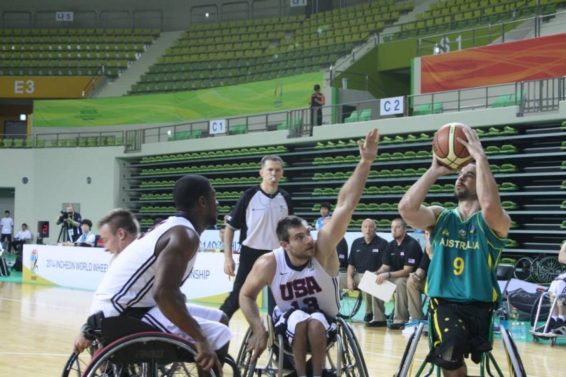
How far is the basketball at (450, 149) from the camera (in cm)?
371.3
